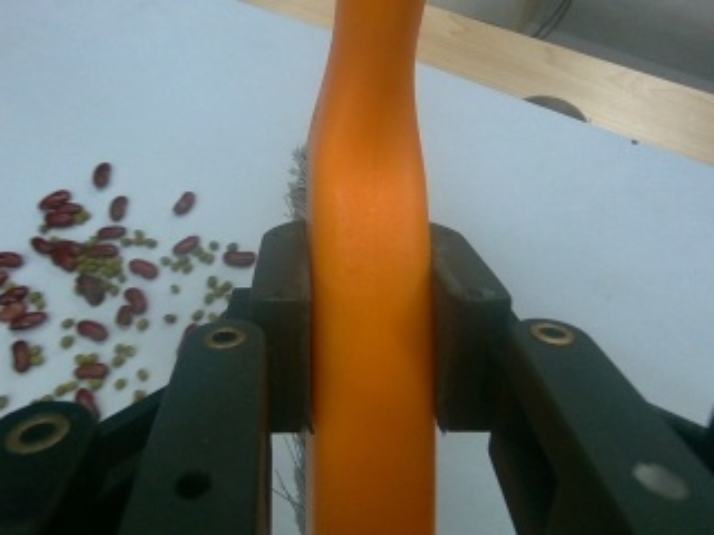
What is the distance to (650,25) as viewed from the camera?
126.9 centimetres

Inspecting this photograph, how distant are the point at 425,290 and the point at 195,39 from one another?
0.332 meters

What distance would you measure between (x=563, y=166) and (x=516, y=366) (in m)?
0.249

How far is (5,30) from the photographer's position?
33.0cm

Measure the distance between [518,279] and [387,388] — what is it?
184 mm

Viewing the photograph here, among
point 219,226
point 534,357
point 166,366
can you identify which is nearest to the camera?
point 534,357

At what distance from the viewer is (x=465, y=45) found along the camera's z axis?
0.374 meters

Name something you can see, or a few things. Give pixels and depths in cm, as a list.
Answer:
- brush [369,277]: 7.3 cm

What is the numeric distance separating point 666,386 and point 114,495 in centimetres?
23.1

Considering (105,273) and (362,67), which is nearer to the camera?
(362,67)

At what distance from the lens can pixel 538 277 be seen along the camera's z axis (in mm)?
247

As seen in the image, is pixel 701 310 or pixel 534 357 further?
pixel 701 310

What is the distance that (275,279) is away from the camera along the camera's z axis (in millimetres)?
79

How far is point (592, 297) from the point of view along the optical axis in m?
0.243

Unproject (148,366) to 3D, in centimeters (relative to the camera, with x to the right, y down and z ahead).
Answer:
(-9.2, 4.4, 20.8)

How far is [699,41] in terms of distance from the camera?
124.4cm

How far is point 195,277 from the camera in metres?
0.233

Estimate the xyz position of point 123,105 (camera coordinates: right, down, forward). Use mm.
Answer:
(-147, -102, 295)
